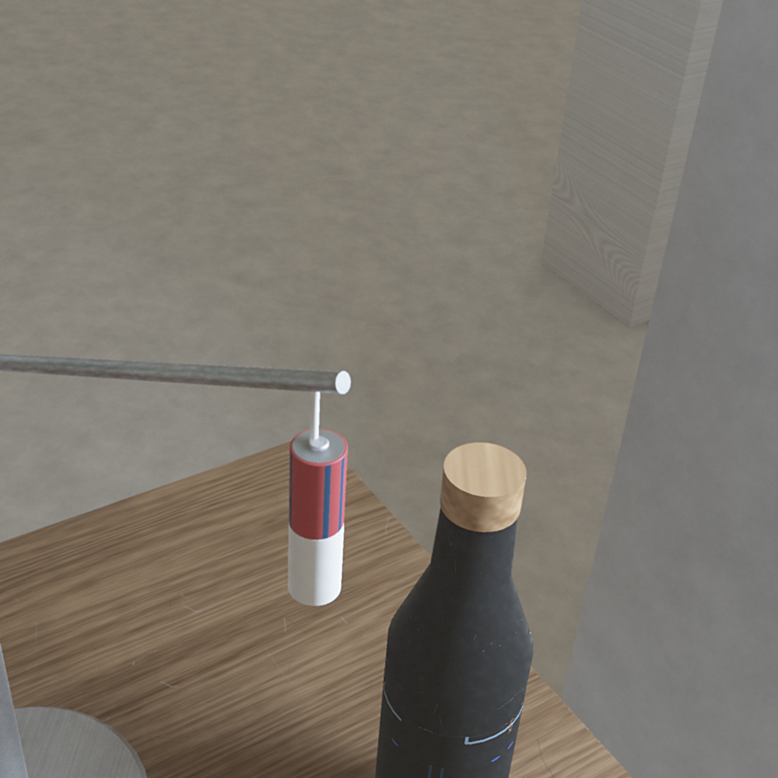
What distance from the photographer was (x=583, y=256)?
256.7 centimetres

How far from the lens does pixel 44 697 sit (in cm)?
61.0

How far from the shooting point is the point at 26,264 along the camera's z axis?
256.8cm

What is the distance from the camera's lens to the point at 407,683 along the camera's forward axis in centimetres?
46.2

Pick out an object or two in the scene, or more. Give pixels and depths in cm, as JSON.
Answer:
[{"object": "battery", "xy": [316, 516], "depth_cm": 29.2}]

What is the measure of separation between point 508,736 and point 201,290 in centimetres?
212.4

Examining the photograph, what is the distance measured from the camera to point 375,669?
638 millimetres

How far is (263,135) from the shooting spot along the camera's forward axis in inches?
124.67

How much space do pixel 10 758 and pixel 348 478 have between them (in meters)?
0.308

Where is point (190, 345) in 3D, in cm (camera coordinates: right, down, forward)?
(-40.1, -8.9, 236.1)

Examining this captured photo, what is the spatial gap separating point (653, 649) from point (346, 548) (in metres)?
0.494

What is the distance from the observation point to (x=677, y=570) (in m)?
1.031

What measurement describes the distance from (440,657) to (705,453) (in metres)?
0.562

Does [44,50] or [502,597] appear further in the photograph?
[44,50]

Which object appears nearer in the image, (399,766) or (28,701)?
(399,766)

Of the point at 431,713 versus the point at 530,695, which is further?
the point at 530,695

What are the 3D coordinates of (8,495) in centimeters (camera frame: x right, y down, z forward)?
(-64.4, 18.1, 197.6)

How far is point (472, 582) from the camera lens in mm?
435
